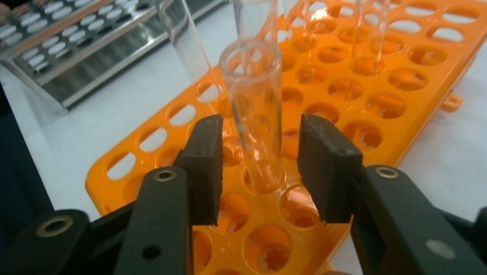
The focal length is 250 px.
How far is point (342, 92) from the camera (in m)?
0.141
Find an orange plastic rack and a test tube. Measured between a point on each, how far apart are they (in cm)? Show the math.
Orange plastic rack: at (269, 237), depth ≈ 10.3 cm
Test tube: at (369, 41), depth ≈ 13.3 cm
Difference across the image ≈ 10.9 cm
Depth difference = 13.3 − 10.3 = 3.0 cm
Total distance = √(difference across the image² + depth difference²) = √(10.9² + 3.0²) = 11.3 cm
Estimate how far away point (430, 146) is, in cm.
15.8
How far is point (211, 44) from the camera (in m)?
0.276
